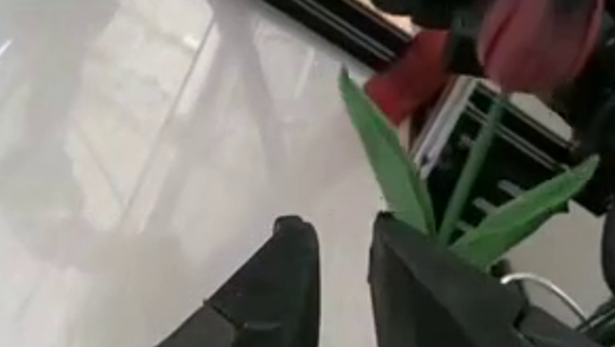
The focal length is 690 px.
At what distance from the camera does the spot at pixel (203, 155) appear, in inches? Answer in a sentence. The distance from the camera to the spot at pixel (203, 155) is 20.0 inches.
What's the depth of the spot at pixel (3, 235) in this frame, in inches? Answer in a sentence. The camera is separated from the spot at pixel (3, 235) by 15.2 inches.
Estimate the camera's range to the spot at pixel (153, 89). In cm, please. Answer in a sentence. Along the camera's viewing axis, the spot at pixel (153, 89) is 51.3 centimetres out.
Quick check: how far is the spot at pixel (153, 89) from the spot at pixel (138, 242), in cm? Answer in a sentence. The 3D distance between the spot at pixel (153, 89) and the spot at pixel (138, 242) comes to 13.1 centimetres.
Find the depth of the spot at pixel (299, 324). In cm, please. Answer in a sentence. In this image, the depth of the spot at pixel (299, 324) is roughly 7.2 centimetres.
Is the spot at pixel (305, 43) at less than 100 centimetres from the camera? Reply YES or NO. YES
